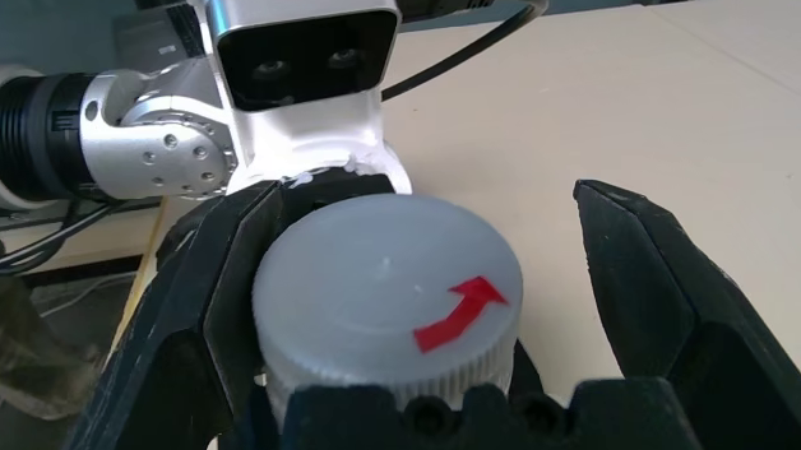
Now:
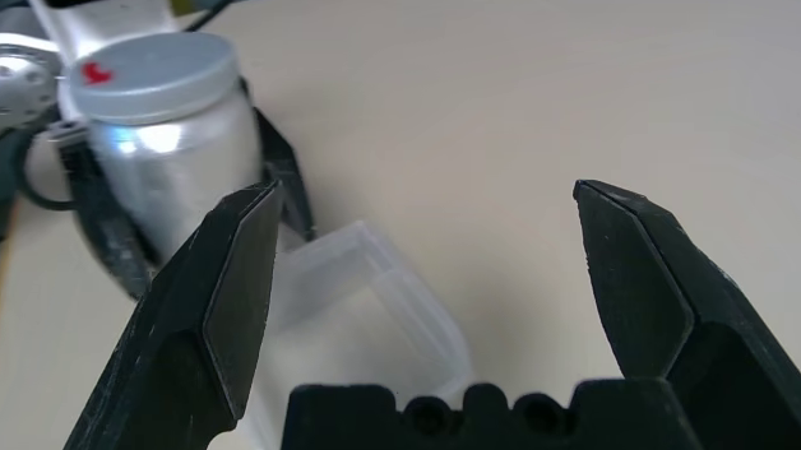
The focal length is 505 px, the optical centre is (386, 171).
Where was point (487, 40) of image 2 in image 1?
[697, 128]
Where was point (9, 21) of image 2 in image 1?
[188, 79]
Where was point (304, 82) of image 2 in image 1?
[469, 144]
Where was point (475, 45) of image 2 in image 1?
[681, 132]
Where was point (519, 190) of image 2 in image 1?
hidden
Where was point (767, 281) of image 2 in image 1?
out of view
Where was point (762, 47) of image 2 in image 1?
out of view
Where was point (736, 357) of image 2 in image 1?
on the gripper
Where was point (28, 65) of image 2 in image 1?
[197, 137]
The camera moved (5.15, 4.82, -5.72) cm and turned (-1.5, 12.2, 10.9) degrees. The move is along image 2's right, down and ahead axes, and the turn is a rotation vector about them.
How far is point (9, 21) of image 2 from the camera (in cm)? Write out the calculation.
Same point in image 1: (188, 79)
Lens distortion: small
Corrected for the turn = (188, 79) rotated by (1.5, -12.2, -10.9) degrees = (32, 108)
Disparity in y = 108 - 21 = 87 px
Pixels from centre = 108 - 171 = -63 px
Depth = (focal length * move down - pixels from centre * move ahead) / disparity = (505 * 4.82 - (-63) * (-5.72)) / 87 = (2434.1 - 360.36) / 87 = 2073.74 / 87 = 23.8 cm
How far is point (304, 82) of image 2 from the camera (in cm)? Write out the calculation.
Same point in image 1: (469, 144)
Lens distortion: small
Corrected for the turn = (469, 144) rotated by (1.5, -12.2, -10.9) degrees = (354, 126)
Disparity in x = 354 - 304 = 50 px
Pixels from centre = 354 - 386 = -32 px
Depth = (focal length * move right - pixels from centre * move ahead) / disparity = (505 * 5.15 - (-32) * (-5.72)) / 50 = (2600.75 - 183.04) / 50 = 2417.71 / 50 = 48.4 cm
